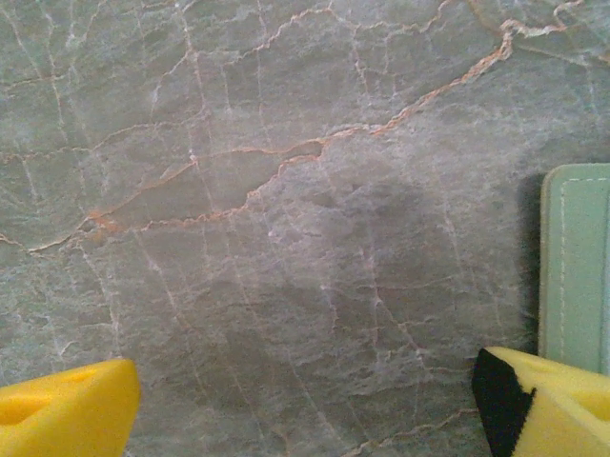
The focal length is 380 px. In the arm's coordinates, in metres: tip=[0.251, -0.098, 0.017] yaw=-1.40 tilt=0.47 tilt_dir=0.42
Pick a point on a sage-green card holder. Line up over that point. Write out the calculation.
Sage-green card holder: pixel (575, 237)
Spot straight below the gripper: (309, 356)
Gap right in the image ≈ 0.066 m
Gap up in the image ≈ 0.032 m
Image right, in the arm's axes = (cos(yaw), sin(yaw)) = (cos(-1.40), sin(-1.40)) = (0.170, -0.985)
Image up, in the arm's axes = (-sin(yaw), cos(yaw)) = (0.985, 0.170)
Move = gap right × image right + gap up × image up = 0.066 × (0.170, -0.985) + 0.032 × (0.985, 0.170) = (0.043, -0.060) m
New position = tip + move = (0.251, -0.098) + (0.043, -0.060) = (0.294, -0.158) m
Distance to move = √(0.043² + (-0.060)²) = 0.074 m
Lined up before the move (within 0.02 m)? 0.074 ≥ 0.02, so no
